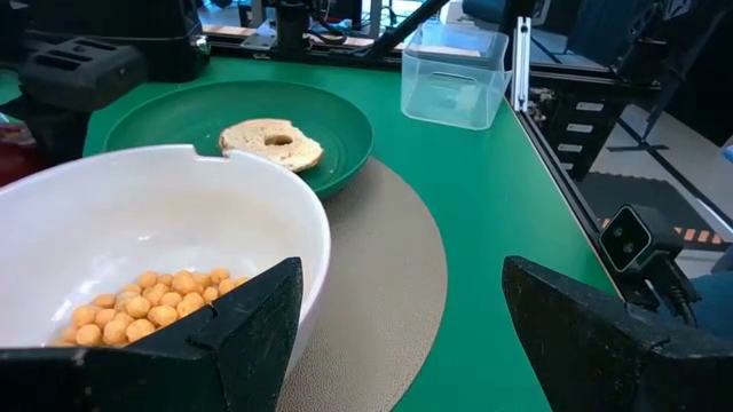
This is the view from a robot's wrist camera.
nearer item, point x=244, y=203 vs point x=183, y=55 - Point x=244, y=203
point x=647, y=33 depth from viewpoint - 0.595 m
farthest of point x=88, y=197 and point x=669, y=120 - Point x=669, y=120
